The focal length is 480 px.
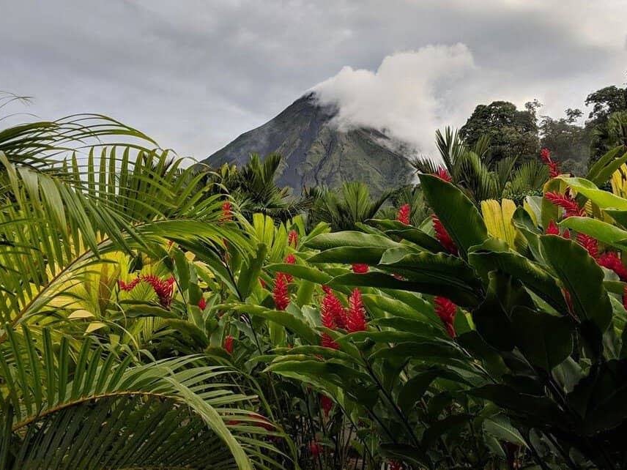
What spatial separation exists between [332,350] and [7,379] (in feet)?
2.24

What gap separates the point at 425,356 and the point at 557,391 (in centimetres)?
20

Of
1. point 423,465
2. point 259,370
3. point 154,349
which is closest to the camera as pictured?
point 423,465

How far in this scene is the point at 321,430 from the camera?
5.03ft

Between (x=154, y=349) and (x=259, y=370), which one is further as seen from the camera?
(x=154, y=349)

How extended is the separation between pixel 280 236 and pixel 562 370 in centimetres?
135

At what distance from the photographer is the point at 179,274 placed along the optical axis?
1604mm

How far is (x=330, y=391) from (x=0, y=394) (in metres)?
0.70

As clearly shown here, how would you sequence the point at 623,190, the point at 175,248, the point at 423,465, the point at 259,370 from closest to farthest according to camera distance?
the point at 423,465
the point at 623,190
the point at 259,370
the point at 175,248

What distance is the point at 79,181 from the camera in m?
1.00

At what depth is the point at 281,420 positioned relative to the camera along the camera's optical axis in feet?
4.63

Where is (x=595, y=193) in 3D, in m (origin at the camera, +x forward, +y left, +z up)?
(0.73, -0.43, 0.06)

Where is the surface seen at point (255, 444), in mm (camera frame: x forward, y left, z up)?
(1038, 126, -454)

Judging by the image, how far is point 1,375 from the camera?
1252 millimetres

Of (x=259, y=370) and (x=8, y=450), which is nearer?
(x=8, y=450)

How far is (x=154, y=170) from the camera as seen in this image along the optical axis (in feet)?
5.55

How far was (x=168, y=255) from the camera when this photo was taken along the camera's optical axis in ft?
5.18

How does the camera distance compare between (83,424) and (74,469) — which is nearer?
(74,469)

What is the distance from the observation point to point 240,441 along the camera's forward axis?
1135 millimetres

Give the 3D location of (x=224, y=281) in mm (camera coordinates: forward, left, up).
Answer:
(1572, 292, -153)

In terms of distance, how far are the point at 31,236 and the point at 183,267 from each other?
0.44 metres

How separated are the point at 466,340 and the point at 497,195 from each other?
26.3ft

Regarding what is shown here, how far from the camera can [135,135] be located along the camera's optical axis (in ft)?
3.68
